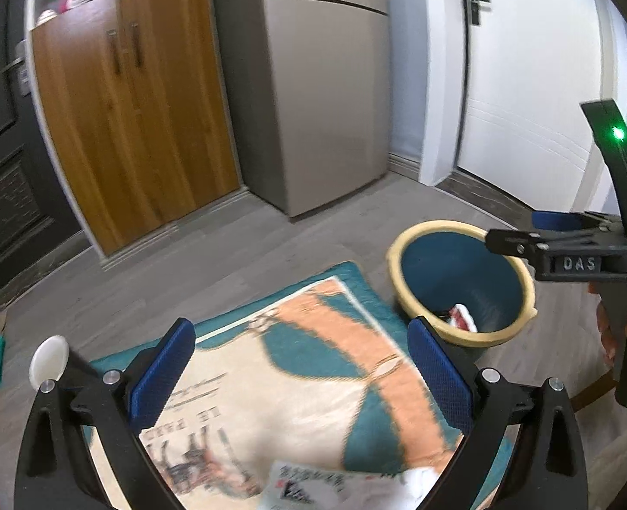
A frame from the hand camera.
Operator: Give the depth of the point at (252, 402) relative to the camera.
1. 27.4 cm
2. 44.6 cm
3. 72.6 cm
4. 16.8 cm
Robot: 1
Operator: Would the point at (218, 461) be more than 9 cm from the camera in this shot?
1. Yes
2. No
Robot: 1
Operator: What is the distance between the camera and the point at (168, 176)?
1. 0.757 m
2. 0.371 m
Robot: 1
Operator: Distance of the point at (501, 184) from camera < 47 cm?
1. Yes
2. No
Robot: 2
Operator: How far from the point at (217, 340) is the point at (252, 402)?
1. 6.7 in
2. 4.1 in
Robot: 2
